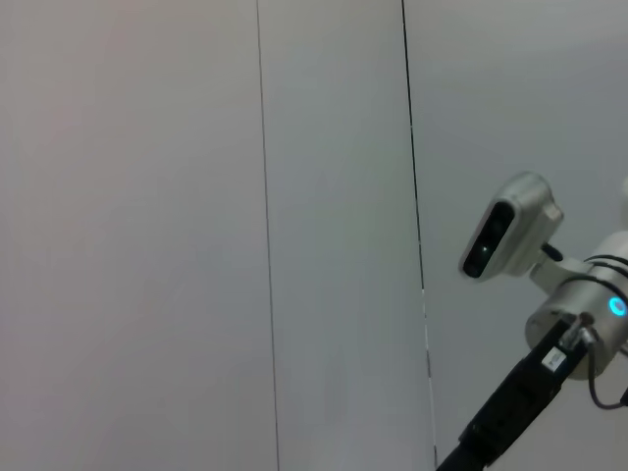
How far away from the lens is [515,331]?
89.9cm

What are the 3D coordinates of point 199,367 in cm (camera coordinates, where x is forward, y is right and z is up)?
(54.1, -9.7, -11.7)

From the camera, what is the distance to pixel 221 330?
56.8 centimetres

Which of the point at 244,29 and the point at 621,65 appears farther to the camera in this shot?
the point at 621,65

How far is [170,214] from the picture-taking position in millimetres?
525

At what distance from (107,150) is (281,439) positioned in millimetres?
348

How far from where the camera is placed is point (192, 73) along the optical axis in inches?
22.33

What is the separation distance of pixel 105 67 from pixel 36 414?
26.8 cm

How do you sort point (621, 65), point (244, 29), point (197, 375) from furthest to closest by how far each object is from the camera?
point (621, 65) > point (244, 29) > point (197, 375)

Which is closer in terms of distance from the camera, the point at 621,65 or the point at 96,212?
the point at 96,212

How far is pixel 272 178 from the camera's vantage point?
0.655 metres

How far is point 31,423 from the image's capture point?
0.407m

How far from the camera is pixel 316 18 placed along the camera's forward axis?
0.762 metres

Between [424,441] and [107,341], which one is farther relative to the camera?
[424,441]

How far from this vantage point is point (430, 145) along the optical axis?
0.963 m

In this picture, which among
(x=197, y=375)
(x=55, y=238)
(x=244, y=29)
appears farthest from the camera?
(x=244, y=29)

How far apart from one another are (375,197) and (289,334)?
281mm

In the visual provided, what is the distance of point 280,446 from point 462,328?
0.420 meters

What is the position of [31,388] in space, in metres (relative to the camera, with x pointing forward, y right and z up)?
(0.409, -0.187, -0.102)

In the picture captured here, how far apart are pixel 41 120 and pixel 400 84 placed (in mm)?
647

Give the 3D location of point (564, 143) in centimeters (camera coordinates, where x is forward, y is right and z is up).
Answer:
(85.7, 36.5, 13.4)

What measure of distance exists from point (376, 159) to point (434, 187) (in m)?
0.145

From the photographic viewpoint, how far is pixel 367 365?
2.623 feet
